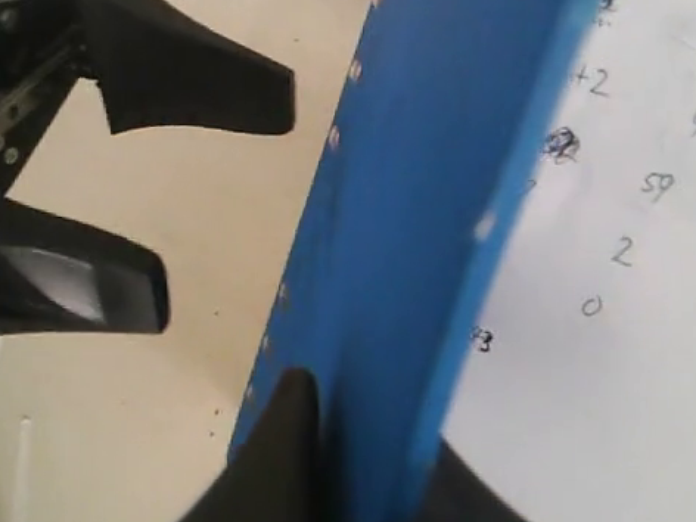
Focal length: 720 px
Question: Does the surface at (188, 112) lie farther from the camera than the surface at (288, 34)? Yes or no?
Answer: no

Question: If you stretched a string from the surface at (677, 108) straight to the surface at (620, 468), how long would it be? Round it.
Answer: around 9 cm

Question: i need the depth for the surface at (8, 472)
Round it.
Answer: around 41 cm

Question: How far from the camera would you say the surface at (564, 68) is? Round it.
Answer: around 6 cm

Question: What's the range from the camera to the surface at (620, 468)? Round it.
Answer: around 18 cm

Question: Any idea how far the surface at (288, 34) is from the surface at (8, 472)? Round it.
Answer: around 29 cm

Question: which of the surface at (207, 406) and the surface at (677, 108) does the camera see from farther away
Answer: the surface at (207, 406)

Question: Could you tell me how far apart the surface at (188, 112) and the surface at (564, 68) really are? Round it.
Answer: around 15 cm

